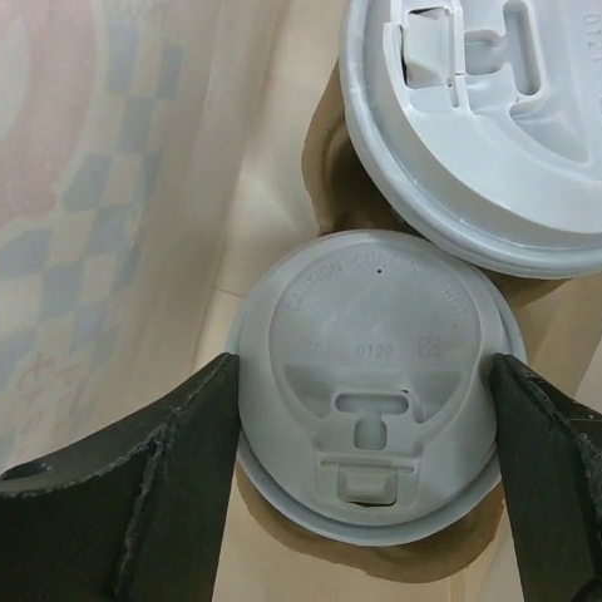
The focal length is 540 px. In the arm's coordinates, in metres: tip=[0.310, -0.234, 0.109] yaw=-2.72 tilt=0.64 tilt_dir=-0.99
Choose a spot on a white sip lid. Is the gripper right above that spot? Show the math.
White sip lid: at (373, 329)
Where the gripper would land: (368, 371)
Gap right in the image ≈ 0.002 m
Gap up in the image ≈ 0.015 m
Image right, in the arm's axes = (cos(yaw), sin(yaw)) = (cos(-2.72), sin(-2.72)) = (-0.912, -0.409)
Image up, in the arm's axes = (-sin(yaw), cos(yaw)) = (0.409, -0.912)
Move = gap right × image right + gap up × image up = 0.002 × (-0.912, -0.409) + 0.015 × (0.409, -0.912) = (0.004, -0.014) m
New position = tip + move = (0.310, -0.234) + (0.004, -0.014) = (0.314, -0.248) m
Distance to move = √(0.004² + (-0.014)²) = 0.015 m
Lined up (within 0.02 m)? 0.015 < 0.02, so yes
